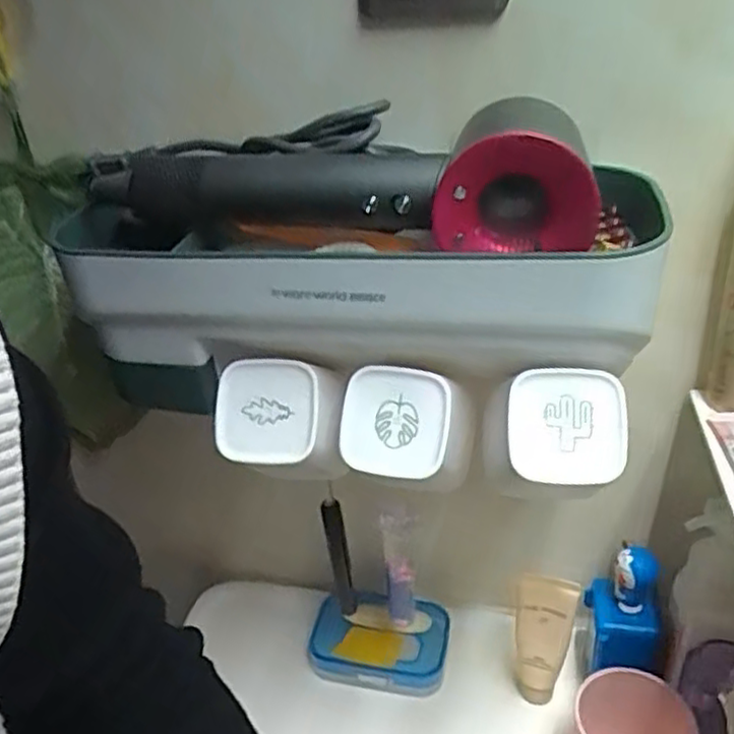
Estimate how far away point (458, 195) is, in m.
0.37
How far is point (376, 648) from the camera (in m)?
0.58
